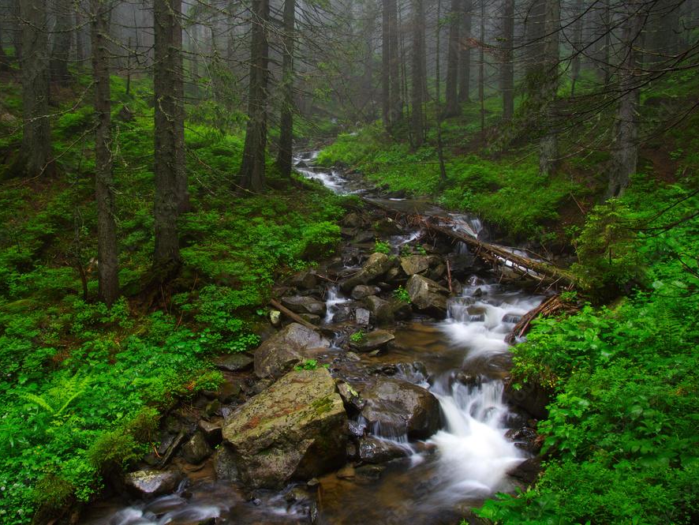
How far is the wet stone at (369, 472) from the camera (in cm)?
489.5
